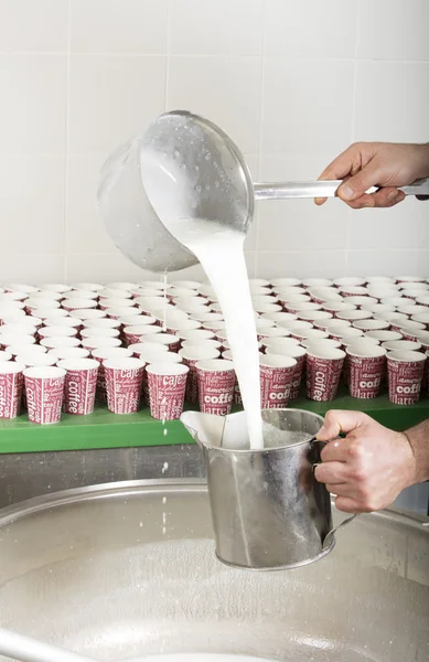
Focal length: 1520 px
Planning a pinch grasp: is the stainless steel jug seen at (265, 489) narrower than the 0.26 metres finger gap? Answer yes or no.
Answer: yes
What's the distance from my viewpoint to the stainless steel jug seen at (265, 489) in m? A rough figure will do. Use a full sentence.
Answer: The z-distance from the camera to the stainless steel jug seen at (265, 489) is 1.6 metres.
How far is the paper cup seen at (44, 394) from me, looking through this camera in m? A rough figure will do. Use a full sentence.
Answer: From the lens, the paper cup seen at (44, 394) is about 2.1 metres away.
